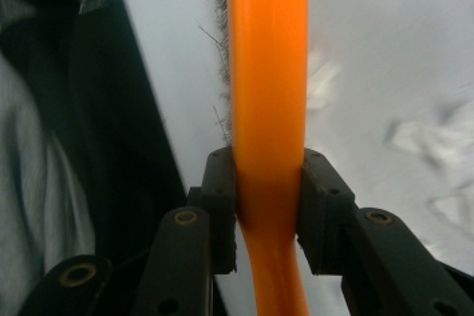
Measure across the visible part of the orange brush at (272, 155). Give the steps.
Physical span: about 2.2 cm
Edge pixels: (234, 155), (303, 155)
Span in the image = 303 - 234 = 69 px
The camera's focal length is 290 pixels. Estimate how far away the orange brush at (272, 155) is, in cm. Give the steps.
Depth = focal length * physical span / span in the image = 290 * 2.2 / 69 = 9.2 cm
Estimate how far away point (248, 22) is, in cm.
8.2
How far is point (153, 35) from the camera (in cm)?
20.2
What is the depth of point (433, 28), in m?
0.157
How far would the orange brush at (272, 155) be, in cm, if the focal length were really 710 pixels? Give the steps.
Depth = focal length * physical span / span in the image = 710 * 2.2 / 69 = 22.6 cm
